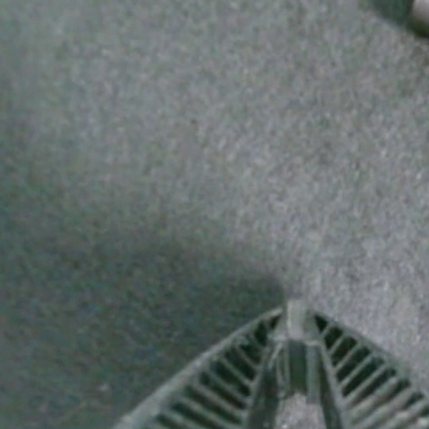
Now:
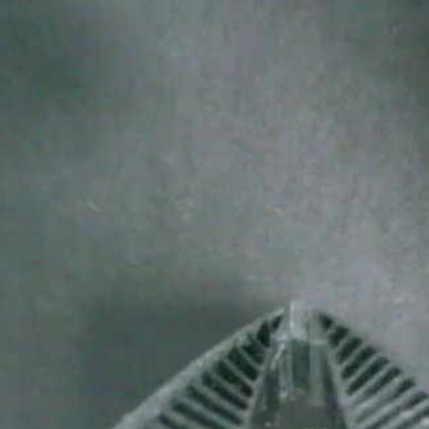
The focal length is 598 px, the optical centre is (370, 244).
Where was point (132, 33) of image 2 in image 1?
out of view
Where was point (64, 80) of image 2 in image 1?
out of view
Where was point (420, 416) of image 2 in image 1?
on the gripper
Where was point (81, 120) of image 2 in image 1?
out of view
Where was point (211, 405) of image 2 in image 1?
on the gripper
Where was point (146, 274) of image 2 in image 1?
out of view
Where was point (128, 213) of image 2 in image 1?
out of view
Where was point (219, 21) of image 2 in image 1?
out of view
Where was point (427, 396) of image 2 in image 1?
on the gripper
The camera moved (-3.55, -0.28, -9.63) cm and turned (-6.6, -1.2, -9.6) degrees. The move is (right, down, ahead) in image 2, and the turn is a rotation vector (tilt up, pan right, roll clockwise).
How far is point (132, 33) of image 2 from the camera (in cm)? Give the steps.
Match in image 1: out of view, so can't triangulate
Depth by eye ≈ 21.4 cm
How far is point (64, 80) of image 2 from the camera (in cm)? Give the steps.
Match in image 1: out of view, so can't triangulate
Depth by eye ≈ 21.6 cm
